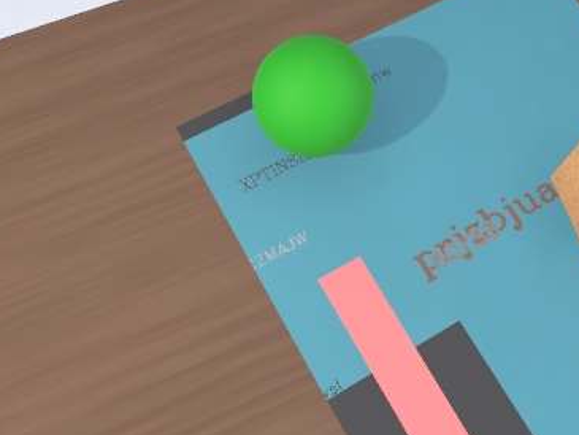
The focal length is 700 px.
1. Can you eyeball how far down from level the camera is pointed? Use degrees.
71 degrees
